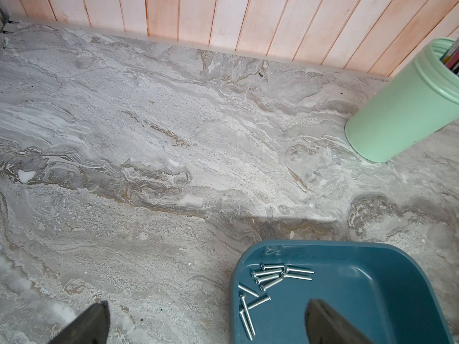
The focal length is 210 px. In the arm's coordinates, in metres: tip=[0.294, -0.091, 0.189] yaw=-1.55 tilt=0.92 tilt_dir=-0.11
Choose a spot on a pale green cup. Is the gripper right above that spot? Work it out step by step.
Pale green cup: pixel (426, 97)
Spot straight below the gripper: (184, 300)
Gap right in the image: about 0.316 m
Gap up in the image: about 0.234 m
Image right, in the arm's axes = (cos(yaw), sin(yaw)) = (cos(-1.55), sin(-1.55)) = (0.021, -1.000)
Image up, in the arm's axes = (-sin(yaw), cos(yaw)) = (1.000, 0.021)
Move = gap right * image right + gap up * image up = 0.316 * (0.021, -1.000) + 0.234 * (1.000, 0.021) = (0.241, -0.311) m
Goal = tip + move = (0.294, -0.091) + (0.241, -0.311) = (0.535, -0.402) m
Distance to move = sqrt(0.241^2 + (-0.311)^2) = 0.393 m
Lined up (within 0.02 m)? 0.393 >= 0.02, so no
